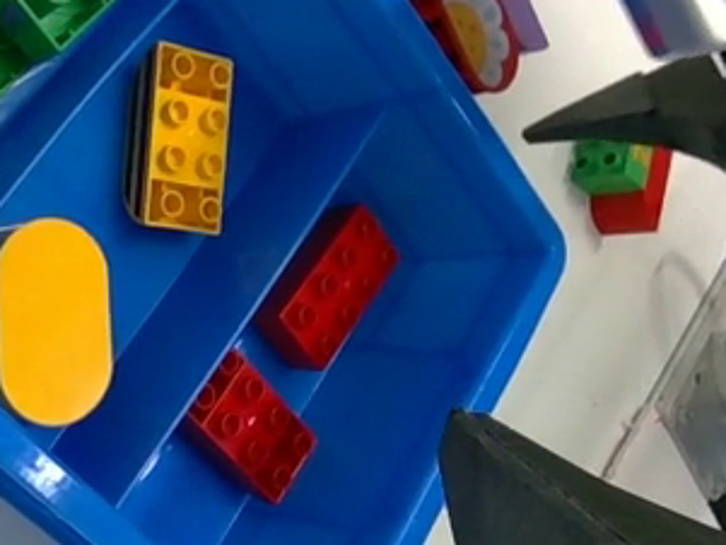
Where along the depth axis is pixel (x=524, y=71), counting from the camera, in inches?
19.7 in
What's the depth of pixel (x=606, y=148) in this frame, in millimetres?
520 mm
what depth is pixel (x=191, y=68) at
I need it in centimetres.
32.7 cm
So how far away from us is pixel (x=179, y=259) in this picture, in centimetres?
34.5 cm
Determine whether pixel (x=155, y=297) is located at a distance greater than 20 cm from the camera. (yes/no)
yes
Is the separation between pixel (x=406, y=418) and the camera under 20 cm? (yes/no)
no
